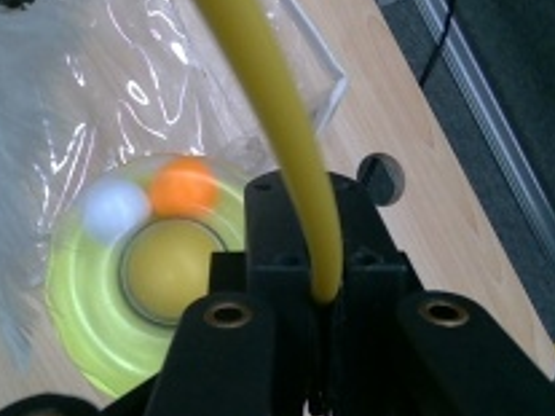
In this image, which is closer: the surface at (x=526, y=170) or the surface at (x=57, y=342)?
surface at (x=57, y=342)

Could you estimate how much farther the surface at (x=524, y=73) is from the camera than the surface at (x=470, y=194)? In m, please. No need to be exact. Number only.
0.9

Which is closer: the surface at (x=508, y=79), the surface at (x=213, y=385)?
surface at (x=213, y=385)

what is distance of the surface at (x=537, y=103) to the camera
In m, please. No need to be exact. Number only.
1.5

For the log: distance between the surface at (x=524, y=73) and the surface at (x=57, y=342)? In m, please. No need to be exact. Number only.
1.4

